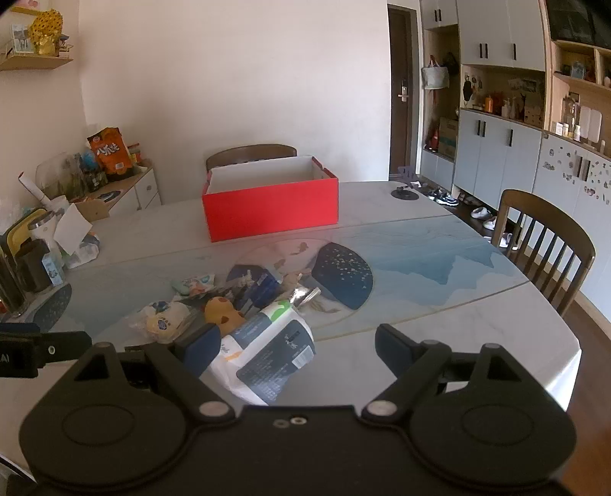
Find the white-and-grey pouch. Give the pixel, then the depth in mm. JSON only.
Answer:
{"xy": [268, 355], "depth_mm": 279}

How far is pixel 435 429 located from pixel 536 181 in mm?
2355

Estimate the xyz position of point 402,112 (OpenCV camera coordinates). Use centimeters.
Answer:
(123.6, -177.2, 290.9)

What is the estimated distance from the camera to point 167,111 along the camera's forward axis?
1.154 metres

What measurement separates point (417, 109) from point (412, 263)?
3.080m

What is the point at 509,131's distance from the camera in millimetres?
1623

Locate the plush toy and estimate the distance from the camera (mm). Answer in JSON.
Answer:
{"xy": [223, 313], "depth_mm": 339}

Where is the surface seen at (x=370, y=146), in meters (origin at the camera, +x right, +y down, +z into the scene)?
(0.399, -0.638, 1.458)

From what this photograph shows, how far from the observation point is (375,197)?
758mm

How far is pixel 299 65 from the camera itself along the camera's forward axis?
115.7 cm

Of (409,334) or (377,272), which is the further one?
(377,272)

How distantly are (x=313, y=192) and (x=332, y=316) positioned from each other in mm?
280

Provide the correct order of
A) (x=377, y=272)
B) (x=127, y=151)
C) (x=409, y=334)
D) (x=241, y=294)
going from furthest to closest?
(x=127, y=151) > (x=377, y=272) > (x=241, y=294) > (x=409, y=334)

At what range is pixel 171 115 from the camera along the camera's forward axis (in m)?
1.170

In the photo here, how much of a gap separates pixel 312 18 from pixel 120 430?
1.574 m

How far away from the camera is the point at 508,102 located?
174.9 cm

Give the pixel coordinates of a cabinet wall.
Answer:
(534,153)

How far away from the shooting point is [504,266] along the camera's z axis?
46.0 centimetres

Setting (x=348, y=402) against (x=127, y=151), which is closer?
(x=348, y=402)

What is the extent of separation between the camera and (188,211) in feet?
2.442
